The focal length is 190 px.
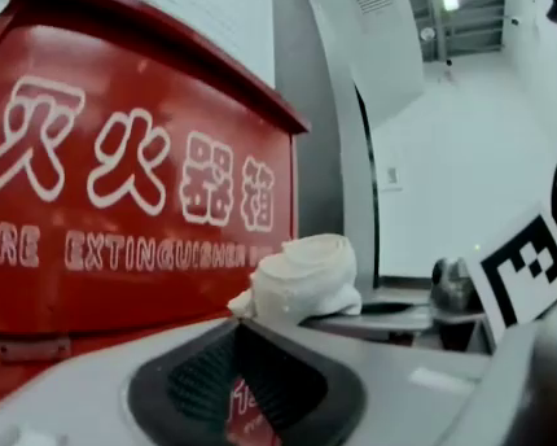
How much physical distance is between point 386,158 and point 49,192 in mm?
3298

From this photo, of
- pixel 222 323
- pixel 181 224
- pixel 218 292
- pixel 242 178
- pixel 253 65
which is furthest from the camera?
pixel 253 65

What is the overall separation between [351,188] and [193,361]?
507mm

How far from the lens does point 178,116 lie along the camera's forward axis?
0.405ft

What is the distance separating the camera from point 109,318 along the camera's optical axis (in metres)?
0.080

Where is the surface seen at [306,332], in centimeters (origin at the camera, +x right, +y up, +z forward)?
(1.5, -5.3, 9.1)

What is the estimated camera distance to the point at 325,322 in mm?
137

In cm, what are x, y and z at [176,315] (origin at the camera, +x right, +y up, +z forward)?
(-7.0, -6.8, 11.8)

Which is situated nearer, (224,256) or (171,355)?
(171,355)

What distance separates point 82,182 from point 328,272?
0.534ft

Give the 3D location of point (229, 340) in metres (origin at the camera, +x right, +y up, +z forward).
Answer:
(-0.023, -0.063, 0.093)

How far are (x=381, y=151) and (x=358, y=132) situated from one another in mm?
2568

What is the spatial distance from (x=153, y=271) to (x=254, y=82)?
208 mm

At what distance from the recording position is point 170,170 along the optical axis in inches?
4.64

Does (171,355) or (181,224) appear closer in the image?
(171,355)

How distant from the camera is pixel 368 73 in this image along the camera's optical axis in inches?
89.35

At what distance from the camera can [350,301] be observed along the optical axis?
5.75 inches

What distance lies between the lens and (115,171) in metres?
0.087

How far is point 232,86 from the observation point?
175 mm

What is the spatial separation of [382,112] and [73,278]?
11.986ft

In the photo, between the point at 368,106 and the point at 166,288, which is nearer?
the point at 166,288

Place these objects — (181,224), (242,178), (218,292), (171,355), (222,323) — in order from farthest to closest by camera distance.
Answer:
(242,178)
(218,292)
(181,224)
(222,323)
(171,355)

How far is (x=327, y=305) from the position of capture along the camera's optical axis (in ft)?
0.450
